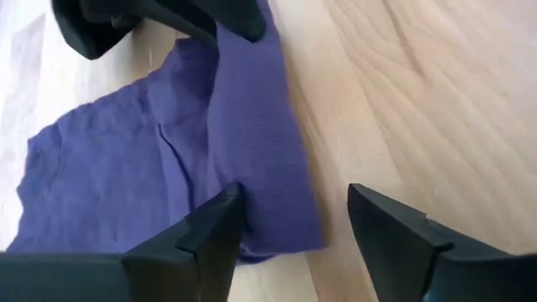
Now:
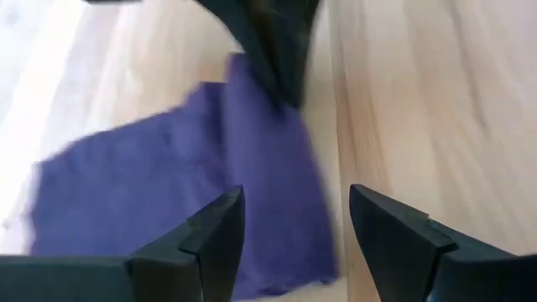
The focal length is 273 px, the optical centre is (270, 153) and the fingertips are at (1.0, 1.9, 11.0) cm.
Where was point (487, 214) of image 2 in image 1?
[446, 169]
